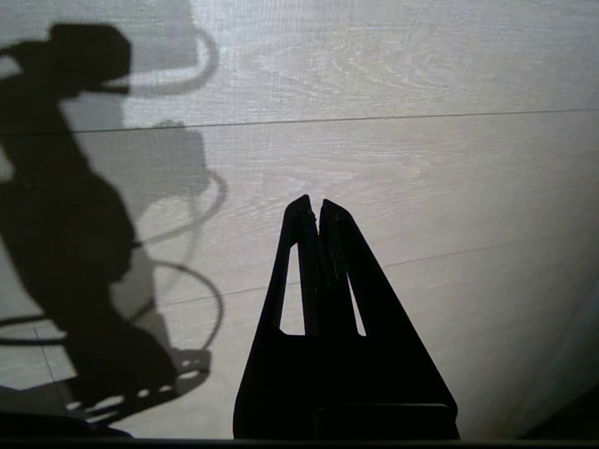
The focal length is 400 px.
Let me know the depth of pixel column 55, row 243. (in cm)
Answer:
Pixel column 55, row 243 sits 34.1 cm from the camera.
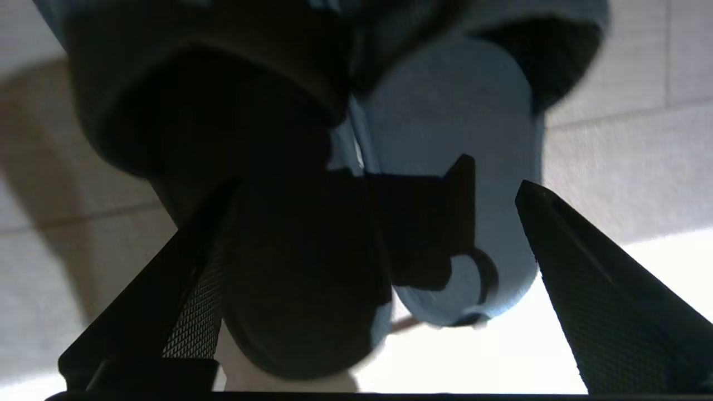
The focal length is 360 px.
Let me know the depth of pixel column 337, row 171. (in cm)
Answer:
Pixel column 337, row 171 sits 15.5 cm from the camera.
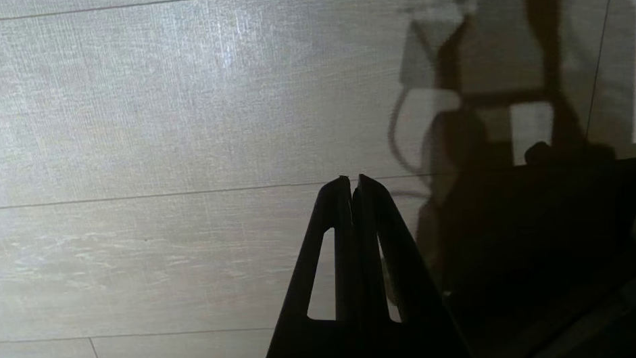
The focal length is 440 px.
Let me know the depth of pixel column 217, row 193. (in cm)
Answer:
Pixel column 217, row 193 sits 49.1 cm from the camera.
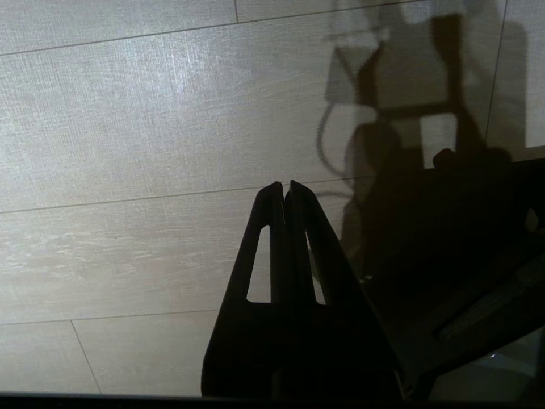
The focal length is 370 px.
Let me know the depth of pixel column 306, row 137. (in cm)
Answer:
Pixel column 306, row 137 sits 45.9 cm from the camera.
